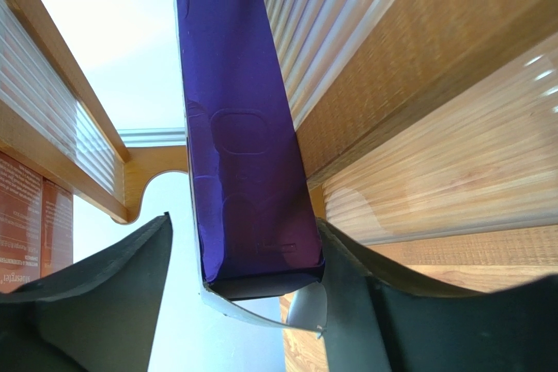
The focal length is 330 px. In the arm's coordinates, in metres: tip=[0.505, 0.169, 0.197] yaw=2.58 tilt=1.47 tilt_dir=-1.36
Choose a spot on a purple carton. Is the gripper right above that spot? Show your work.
Purple carton: pixel (260, 244)
Spot straight below the gripper: (237, 223)
Offset right in the picture ≈ 0.047 m
Offset up in the picture ≈ 0.004 m
Picture right, in the arm's axes = (cos(yaw), sin(yaw)) = (cos(2.58), sin(2.58)) = (-0.846, 0.533)
Picture up, in the arm's axes = (-sin(yaw), cos(yaw)) = (-0.533, -0.846)
Move = offset right × picture right + offset up × picture up = 0.047 × (-0.846, 0.533) + 0.004 × (-0.533, -0.846) = (-0.042, 0.022) m
Target = tip + move = (0.505, 0.169) + (-0.042, 0.022) = (0.463, 0.191) m
Length of the move = √((-0.042)² + 0.022²) = 0.047 m
Lined up (within 0.02 m)? 0.047 ≥ 0.02, so no
